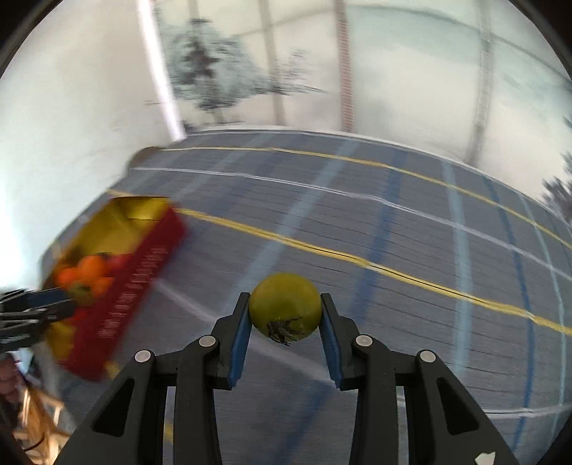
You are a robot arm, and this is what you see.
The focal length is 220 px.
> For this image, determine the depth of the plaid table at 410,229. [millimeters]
223 millimeters
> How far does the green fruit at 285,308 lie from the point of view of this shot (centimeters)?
9.7 centimeters
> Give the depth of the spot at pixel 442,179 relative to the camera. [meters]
0.290 meters
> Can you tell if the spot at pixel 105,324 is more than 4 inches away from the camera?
yes
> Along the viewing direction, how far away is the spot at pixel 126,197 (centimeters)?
27.1 centimeters
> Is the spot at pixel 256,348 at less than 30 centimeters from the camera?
yes
